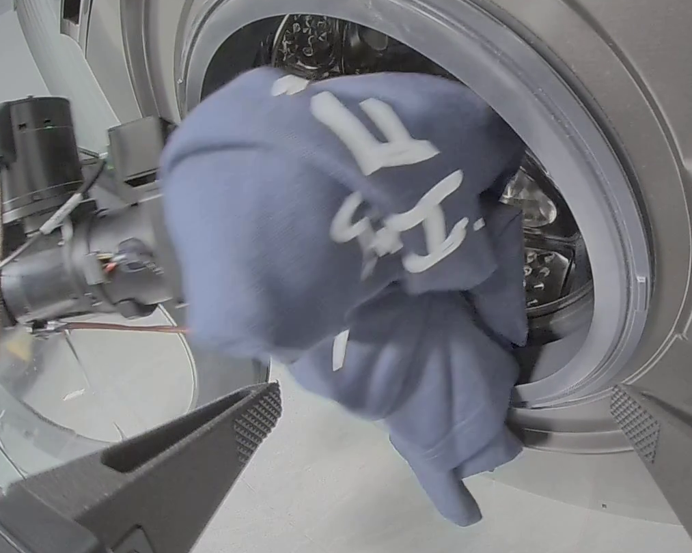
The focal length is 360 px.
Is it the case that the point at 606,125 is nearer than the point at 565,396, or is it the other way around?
the point at 606,125

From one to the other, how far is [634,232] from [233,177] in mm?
126

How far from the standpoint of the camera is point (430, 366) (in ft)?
0.65

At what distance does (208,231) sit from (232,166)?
19 mm

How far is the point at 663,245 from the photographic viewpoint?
0.291 feet

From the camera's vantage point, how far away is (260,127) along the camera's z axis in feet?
0.31

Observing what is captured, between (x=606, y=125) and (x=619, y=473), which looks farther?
(x=619, y=473)

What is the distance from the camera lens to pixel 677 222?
81mm

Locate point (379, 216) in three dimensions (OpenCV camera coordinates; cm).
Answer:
(1.0, -1.8, 10.6)

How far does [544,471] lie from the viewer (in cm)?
32.3

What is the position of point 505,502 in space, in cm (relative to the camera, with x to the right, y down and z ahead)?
(20.9, 34.3, 45.1)

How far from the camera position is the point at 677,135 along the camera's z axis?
0.212 ft

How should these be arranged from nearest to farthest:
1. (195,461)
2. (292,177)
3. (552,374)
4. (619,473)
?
(195,461), (292,177), (552,374), (619,473)

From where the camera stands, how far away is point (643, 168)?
0.08 meters

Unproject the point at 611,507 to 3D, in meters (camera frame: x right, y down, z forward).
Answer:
(0.293, 0.302, 0.321)

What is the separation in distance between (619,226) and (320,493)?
69.8 centimetres

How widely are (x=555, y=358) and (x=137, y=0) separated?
0.36 meters

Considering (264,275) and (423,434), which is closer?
(264,275)

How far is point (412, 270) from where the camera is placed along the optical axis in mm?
127

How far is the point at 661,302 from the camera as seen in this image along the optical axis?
0.340ft

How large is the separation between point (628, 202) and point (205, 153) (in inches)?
5.16

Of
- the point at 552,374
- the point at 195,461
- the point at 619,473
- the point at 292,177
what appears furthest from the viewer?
the point at 619,473

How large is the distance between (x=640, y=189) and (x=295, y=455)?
30.96 inches
